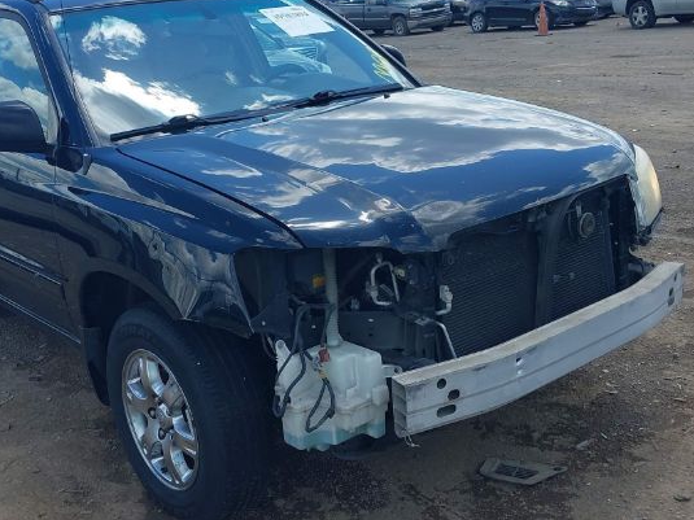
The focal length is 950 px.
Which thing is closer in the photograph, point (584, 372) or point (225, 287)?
point (225, 287)

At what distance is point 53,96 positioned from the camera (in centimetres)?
393

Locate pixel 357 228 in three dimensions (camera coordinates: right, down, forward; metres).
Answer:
(0.03, -0.10, 3.04)

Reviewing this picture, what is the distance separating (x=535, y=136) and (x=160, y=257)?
5.17 feet

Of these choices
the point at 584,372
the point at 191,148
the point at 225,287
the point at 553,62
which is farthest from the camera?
the point at 553,62

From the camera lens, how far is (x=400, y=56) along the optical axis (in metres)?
5.36

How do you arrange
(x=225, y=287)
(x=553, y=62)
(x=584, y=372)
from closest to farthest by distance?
(x=225, y=287)
(x=584, y=372)
(x=553, y=62)

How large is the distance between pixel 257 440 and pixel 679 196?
5393 mm

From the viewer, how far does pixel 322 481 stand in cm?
392

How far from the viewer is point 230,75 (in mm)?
4305

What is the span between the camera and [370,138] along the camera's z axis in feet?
12.3

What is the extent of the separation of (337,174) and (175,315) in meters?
0.76

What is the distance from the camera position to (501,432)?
13.8 feet

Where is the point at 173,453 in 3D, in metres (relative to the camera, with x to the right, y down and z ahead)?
(-0.66, 0.74, 3.63)

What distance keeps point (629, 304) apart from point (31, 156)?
99.3 inches

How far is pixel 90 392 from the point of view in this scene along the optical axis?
16.2ft

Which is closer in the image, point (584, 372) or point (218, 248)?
point (218, 248)

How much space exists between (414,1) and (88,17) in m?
27.3

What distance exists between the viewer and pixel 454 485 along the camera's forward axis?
383cm

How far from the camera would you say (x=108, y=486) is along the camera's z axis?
158 inches

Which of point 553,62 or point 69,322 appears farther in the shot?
point 553,62

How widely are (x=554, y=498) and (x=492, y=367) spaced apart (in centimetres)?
83

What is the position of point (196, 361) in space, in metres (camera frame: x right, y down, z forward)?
(-0.52, 0.35, 3.29)
